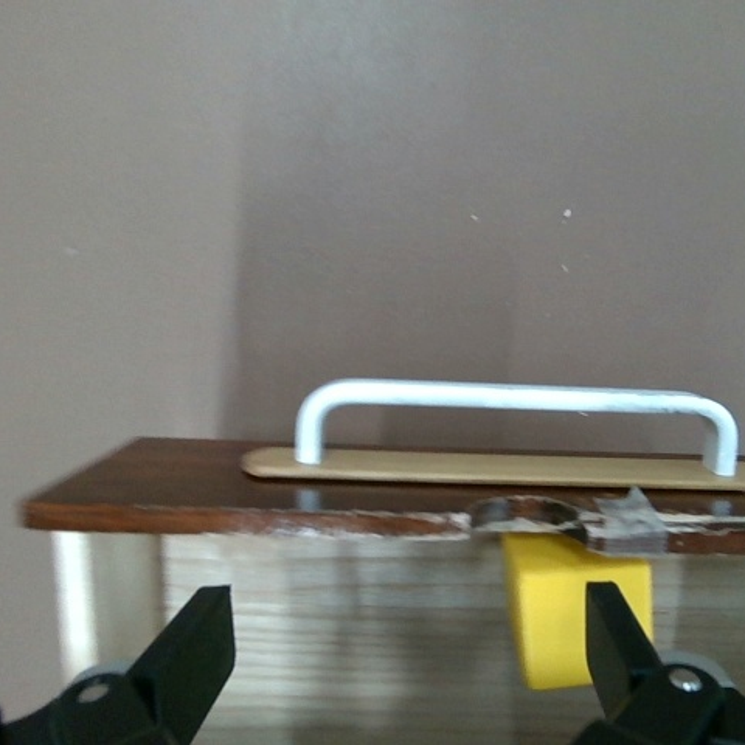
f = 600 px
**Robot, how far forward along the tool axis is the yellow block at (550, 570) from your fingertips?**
Close to 49 mm.

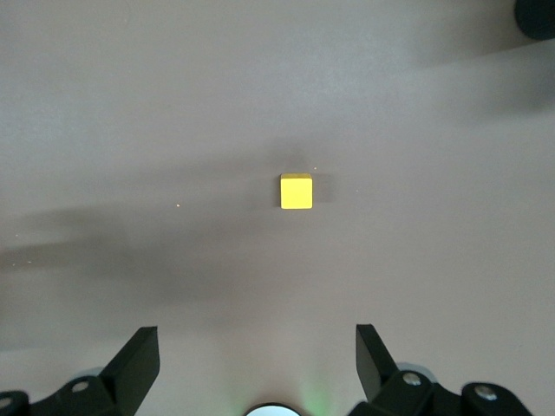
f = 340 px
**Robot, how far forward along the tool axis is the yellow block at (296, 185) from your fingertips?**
Close to 376 mm.

